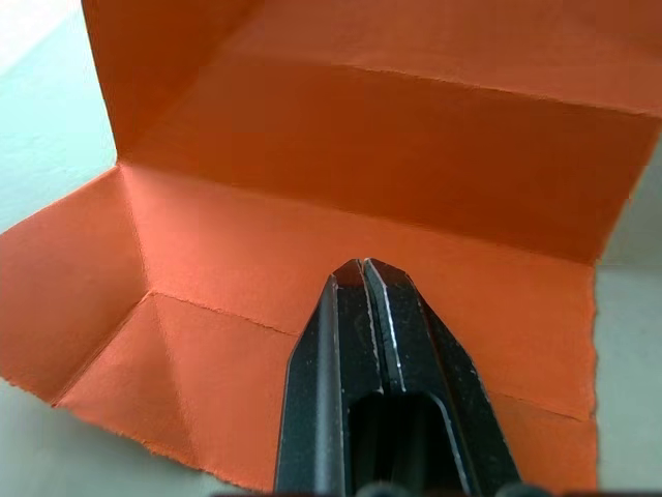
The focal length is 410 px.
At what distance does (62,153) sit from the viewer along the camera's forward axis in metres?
0.141

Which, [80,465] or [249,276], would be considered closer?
[80,465]

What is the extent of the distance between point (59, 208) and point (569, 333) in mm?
141

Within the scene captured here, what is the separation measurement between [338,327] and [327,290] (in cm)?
1.2

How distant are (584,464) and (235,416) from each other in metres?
0.070

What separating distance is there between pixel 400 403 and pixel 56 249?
96 mm

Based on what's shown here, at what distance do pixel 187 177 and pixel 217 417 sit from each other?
0.075 meters

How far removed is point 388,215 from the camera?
11.6 cm

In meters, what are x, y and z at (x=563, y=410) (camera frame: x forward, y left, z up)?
(0.085, -0.049, -0.034)

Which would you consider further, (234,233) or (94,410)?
(234,233)

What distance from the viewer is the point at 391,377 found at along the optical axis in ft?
0.189

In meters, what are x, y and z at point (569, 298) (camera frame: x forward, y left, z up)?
(0.101, -0.060, -0.013)

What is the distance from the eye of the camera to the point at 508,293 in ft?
0.336

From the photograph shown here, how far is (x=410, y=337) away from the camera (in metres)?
0.063

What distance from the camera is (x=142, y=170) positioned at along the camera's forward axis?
0.130 metres

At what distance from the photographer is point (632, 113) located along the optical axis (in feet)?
0.320

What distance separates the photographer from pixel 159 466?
79mm

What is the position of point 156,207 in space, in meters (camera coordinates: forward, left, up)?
(0.121, 0.052, 0.012)

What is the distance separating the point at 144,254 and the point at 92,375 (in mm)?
35

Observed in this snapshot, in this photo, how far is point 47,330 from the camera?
0.090m
